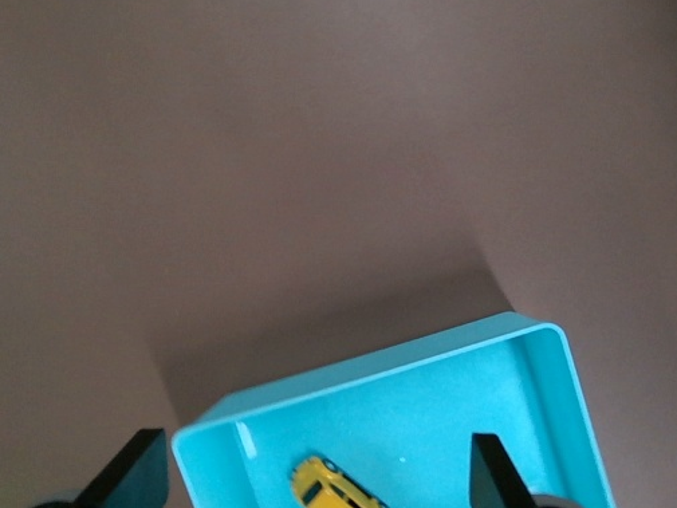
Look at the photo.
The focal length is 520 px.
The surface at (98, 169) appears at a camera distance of 502 millimetres.
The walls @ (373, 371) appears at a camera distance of 401 millimetres.
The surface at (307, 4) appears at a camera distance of 474 millimetres.
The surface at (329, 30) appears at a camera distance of 475 millimetres.
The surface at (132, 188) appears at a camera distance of 501 millimetres.
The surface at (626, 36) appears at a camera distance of 456 millimetres.
